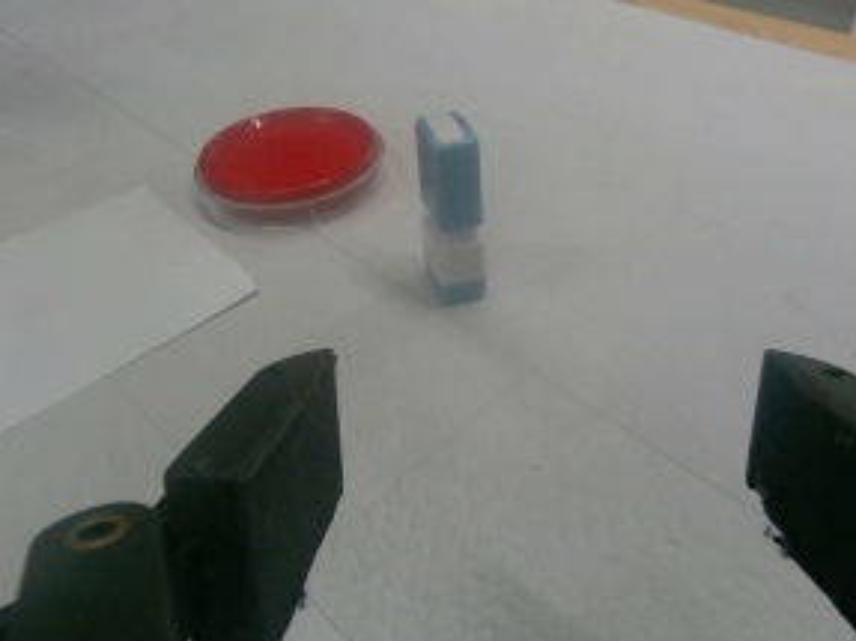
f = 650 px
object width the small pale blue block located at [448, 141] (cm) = 2
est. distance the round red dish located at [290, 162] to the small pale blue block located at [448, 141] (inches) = 5
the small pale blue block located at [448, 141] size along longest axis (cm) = 4
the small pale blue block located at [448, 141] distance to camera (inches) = 7
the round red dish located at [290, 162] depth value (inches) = 11
